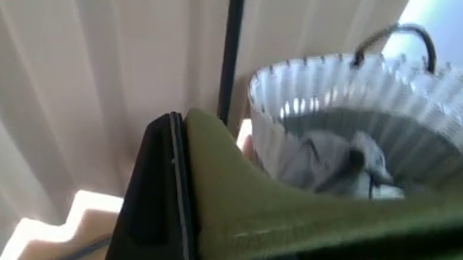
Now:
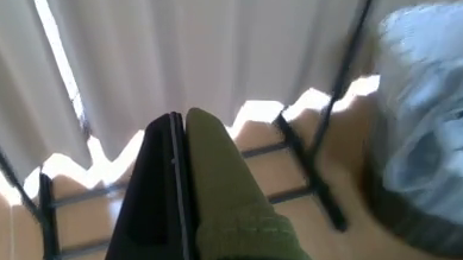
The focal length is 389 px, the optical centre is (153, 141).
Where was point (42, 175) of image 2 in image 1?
out of view
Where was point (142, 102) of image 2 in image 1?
[15, 190]
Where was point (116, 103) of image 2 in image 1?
out of view
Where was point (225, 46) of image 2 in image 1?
[97, 123]
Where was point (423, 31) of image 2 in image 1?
[293, 86]
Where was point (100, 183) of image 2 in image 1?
out of view
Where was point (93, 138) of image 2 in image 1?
out of view
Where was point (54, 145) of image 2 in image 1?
out of view
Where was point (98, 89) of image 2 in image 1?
out of view
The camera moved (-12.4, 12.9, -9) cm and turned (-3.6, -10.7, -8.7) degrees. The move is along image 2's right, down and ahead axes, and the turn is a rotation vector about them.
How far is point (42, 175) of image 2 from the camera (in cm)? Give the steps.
Same point in image 1: out of view, so can't triangulate
Depth ≈ 115.1 cm
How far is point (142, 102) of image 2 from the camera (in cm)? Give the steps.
Same point in image 1: (15, 190)
Lens distortion: small
Without the rotation = (15, 190) rotated by (3.6, 10.7, 8.7) degrees = (89, 149)
Shift in x = 89 - 142 = -53 px
Pixels from centre = 89 - 153 = -64 px
Depth = (focal length · move right - pixels from centre · move ahead) / shift = (389 · (-12.4) - (-64) · (-9)) / (-53) = (-4823.6 - 576) / (-53) = -5399.6 / (-53) = 101.9 cm
